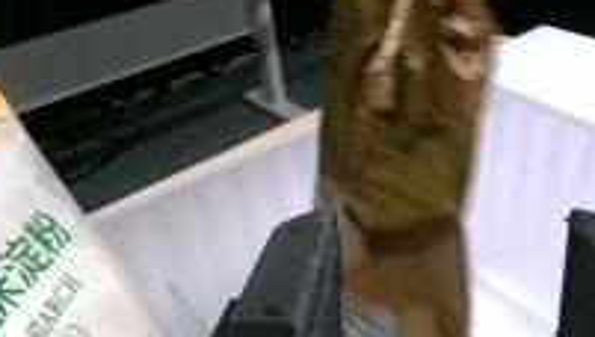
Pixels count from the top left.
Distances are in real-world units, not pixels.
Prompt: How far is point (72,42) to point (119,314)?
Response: about 154.9cm

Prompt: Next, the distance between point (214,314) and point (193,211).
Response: about 4.6cm

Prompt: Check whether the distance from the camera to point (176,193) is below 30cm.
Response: yes

